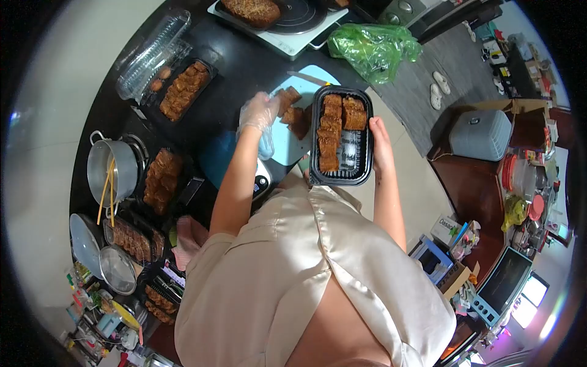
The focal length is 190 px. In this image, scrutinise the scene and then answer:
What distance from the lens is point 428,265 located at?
5.301 ft

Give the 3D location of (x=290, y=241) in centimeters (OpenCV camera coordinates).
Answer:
(-0.3, 6.5, 22.6)

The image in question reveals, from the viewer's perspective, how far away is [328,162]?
0.398 m

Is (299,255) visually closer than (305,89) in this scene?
Yes

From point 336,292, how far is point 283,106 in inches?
16.96

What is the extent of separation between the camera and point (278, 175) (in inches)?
20.59

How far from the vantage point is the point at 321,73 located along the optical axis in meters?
0.458

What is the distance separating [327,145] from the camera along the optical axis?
38.1 cm

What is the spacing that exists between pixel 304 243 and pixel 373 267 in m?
0.092

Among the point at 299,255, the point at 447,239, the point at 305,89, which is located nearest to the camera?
the point at 299,255

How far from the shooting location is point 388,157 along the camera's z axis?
0.365 meters

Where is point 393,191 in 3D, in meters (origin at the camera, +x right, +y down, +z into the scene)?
(0.224, 0.008, 0.376)

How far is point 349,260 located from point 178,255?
0.594 meters

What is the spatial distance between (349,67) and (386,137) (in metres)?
0.275

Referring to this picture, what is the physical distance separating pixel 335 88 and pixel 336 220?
28.5 cm

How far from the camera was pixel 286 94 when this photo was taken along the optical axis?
44.6 cm

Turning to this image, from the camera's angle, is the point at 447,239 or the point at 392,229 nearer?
the point at 392,229

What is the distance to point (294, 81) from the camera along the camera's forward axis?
46.2 cm

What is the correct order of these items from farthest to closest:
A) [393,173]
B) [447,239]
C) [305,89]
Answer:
[447,239] > [305,89] > [393,173]

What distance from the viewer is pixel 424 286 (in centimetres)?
16.8

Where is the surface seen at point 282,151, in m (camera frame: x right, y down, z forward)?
(-0.027, -0.097, 0.507)

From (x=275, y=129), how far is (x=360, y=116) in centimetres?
23.6
